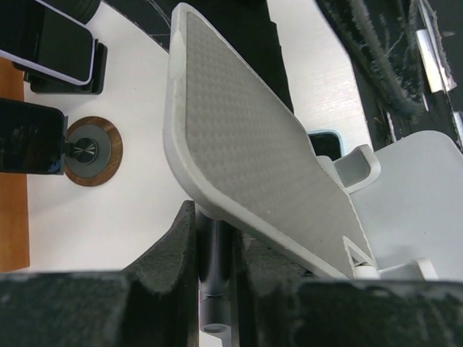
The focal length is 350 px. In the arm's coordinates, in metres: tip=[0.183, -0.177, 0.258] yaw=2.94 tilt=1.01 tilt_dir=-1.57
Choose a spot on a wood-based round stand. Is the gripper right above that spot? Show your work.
Wood-based round stand: pixel (92, 136)
Where the gripper would land: (284, 202)
Error right in the picture ≈ -0.244 m
Error up in the picture ≈ 0.085 m
Picture right, in the arm's axes = (cos(yaw), sin(yaw)) = (cos(2.94), sin(2.94)) = (-0.980, 0.200)
Picture up, in the arm's axes = (-sin(yaw), cos(yaw)) = (-0.200, -0.980)
Move = error right × picture right + error up × picture up = -0.244 × (-0.980, 0.200) + 0.085 × (-0.200, -0.980) = (0.222, -0.132) m
Target = tip + move = (0.183, -0.177) + (0.222, -0.132) = (0.405, -0.309) m
Distance to move = √(0.222² + (-0.132)²) = 0.258 m
Lined up (within 0.02 m)? 0.258 ≥ 0.02, so no
